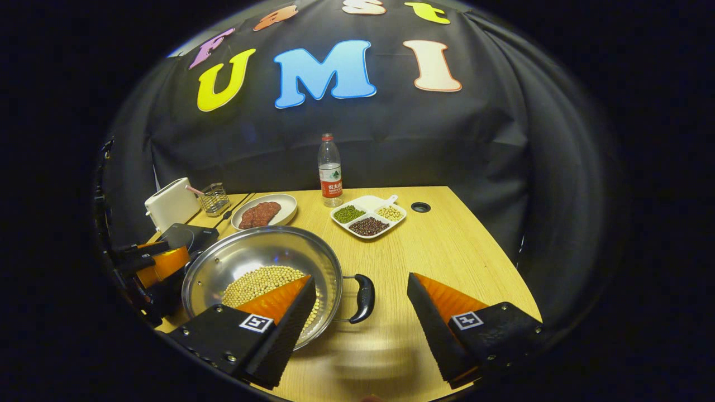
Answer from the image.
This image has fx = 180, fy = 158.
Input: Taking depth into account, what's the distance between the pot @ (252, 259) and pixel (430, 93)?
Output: about 26.7 inches
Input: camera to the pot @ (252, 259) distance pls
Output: about 10.9 inches
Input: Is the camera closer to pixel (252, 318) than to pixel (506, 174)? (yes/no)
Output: yes
